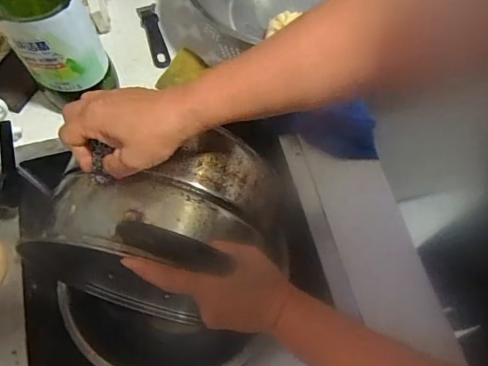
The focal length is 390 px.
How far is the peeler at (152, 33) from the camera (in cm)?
59.7
